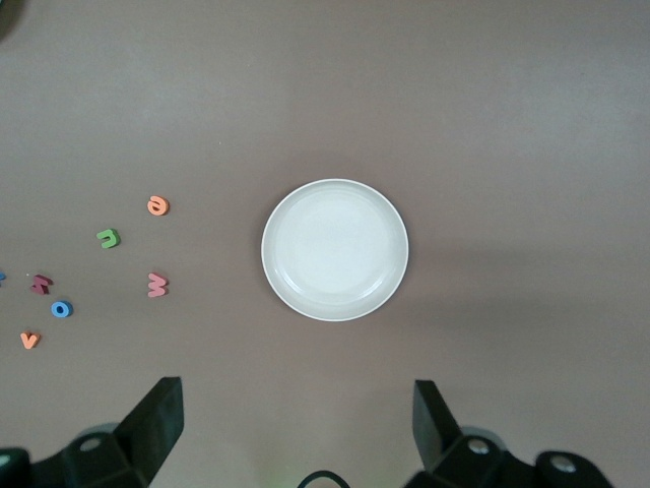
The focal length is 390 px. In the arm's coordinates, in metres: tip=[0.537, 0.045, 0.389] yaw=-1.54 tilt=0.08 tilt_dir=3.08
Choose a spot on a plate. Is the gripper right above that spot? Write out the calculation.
Plate: pixel (335, 241)
Going straight down, the gripper lands at: (318, 233)
Error right in the picture ≈ 0.023 m
Error up in the picture ≈ -0.012 m
Picture right, in the arm's axes = (cos(yaw), sin(yaw)) = (cos(-1.54), sin(-1.54)) = (0.031, -1.000)
Picture up, in the arm's axes = (-sin(yaw), cos(yaw)) = (1.000, 0.031)
Move = error right * picture right + error up * picture up = 0.023 * (0.031, -1.000) + (-0.012) * (1.000, 0.031) = (-0.011, -0.023) m
New position = tip + move = (0.537, 0.045) + (-0.011, -0.023) = (0.526, 0.022) m
Length of the move = sqrt((-0.011)^2 + (-0.023)^2) = 0.025 m
Lined up (within 0.02 m)? 0.025 >= 0.02, so no
